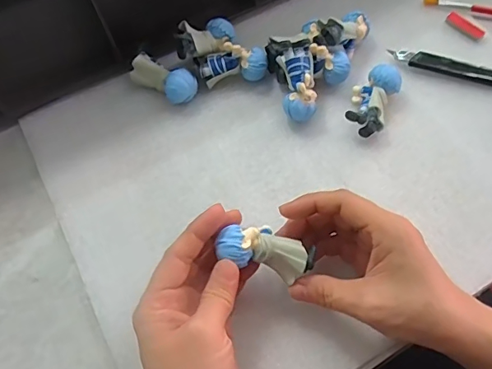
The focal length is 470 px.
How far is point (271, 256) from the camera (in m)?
0.29
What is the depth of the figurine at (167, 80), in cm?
39.5
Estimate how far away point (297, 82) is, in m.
0.37
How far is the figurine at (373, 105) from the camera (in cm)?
38.4
